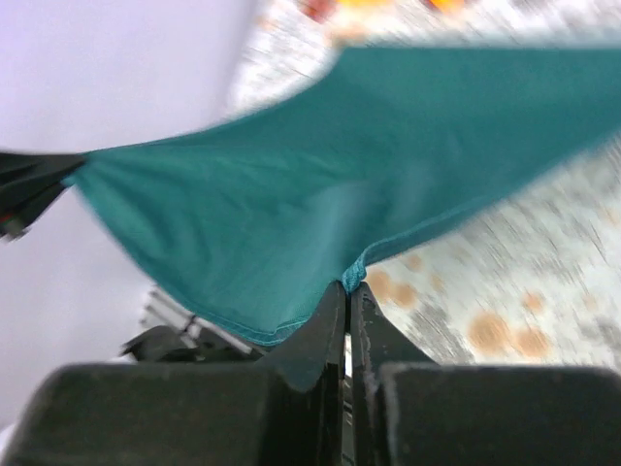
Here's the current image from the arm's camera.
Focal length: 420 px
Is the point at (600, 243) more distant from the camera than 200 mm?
Yep
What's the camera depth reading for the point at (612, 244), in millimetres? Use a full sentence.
The estimated depth of the point at (612, 244) from the camera is 343 mm.
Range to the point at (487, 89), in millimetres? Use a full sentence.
Along the camera's viewing axis, the point at (487, 89) is 396 mm out.
